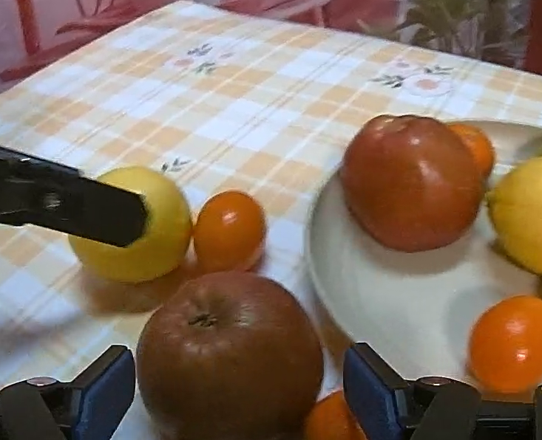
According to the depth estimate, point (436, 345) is 8.6 in from the camera.
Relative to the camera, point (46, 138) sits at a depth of 15.6 in.
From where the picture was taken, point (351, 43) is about 18.8 in away.
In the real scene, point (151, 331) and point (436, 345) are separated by 4.6 in, point to point.
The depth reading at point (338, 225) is 10.5 in.
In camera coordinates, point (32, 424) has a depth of 3.0 in.
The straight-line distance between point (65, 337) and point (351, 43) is 14.1 in.
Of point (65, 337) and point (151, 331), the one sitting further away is point (65, 337).
